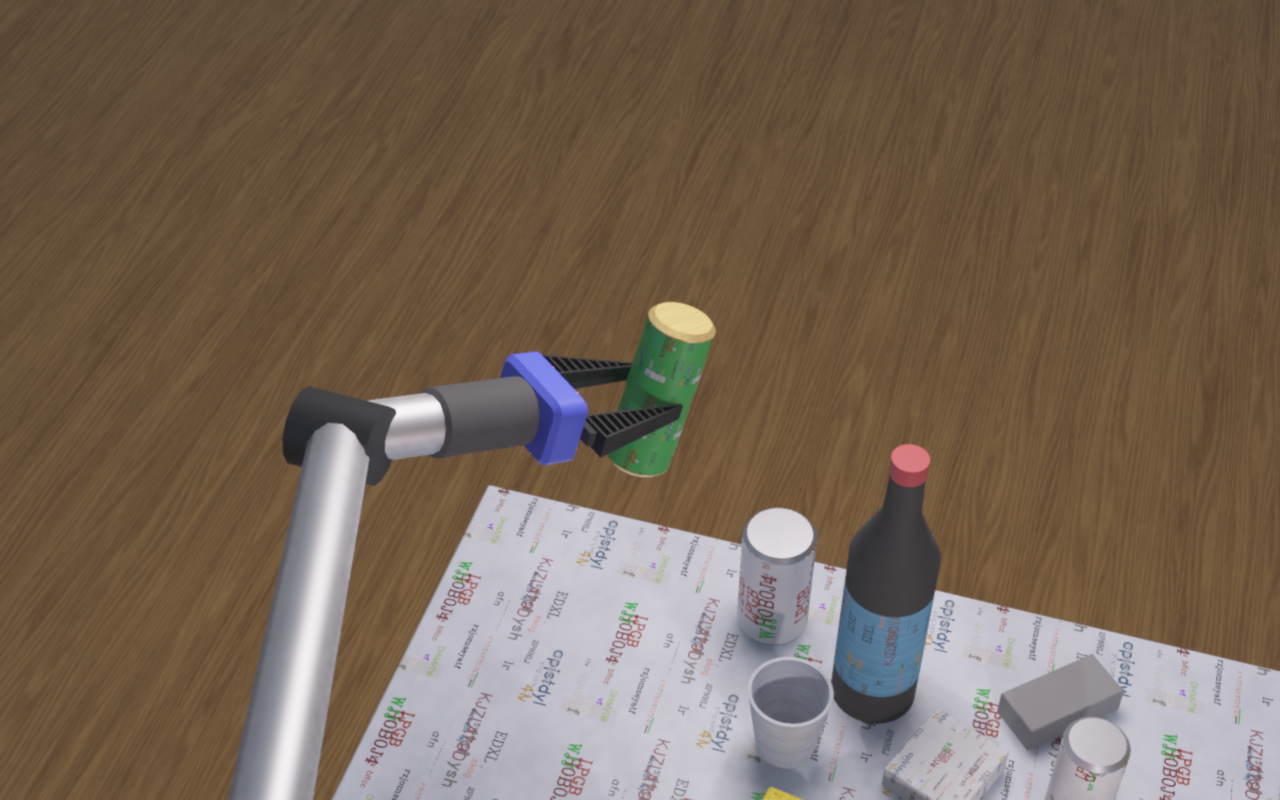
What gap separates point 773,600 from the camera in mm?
1605

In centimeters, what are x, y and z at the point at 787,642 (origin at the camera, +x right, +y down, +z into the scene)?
(13.5, 22.2, 165.1)

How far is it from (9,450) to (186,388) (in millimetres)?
319

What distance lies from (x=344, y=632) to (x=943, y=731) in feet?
4.86

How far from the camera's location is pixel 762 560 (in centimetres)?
157.3

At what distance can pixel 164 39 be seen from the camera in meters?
4.03

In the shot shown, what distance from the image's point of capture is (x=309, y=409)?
1210mm

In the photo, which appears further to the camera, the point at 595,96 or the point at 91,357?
the point at 595,96

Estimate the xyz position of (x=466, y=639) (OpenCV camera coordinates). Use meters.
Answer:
(-0.160, 0.220, 1.656)

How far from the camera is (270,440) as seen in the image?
314.1 cm

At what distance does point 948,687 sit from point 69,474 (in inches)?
75.88

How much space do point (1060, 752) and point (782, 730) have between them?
0.23 meters

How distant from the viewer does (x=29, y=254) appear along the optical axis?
137.52 inches

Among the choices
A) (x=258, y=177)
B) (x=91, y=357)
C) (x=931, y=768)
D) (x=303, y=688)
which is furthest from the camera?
(x=258, y=177)

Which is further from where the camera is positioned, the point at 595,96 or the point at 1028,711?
the point at 595,96

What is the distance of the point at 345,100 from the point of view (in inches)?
152.14

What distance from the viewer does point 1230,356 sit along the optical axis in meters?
3.31
